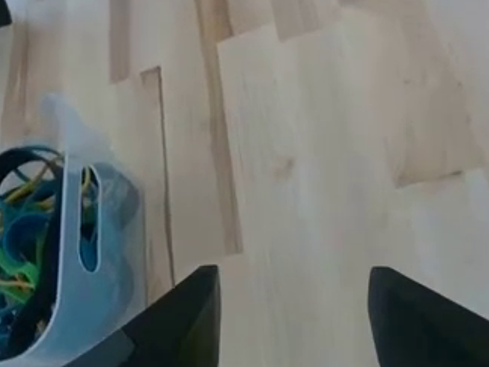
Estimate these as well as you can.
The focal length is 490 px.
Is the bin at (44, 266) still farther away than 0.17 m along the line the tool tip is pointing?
Nope
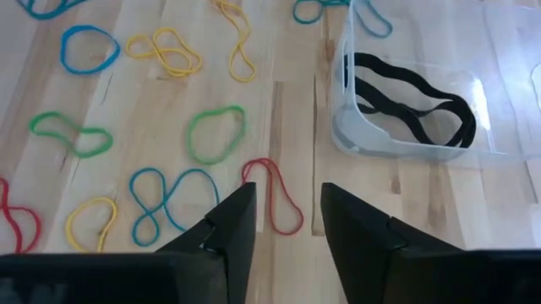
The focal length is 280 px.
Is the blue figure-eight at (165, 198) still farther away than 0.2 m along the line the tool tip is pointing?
Nope
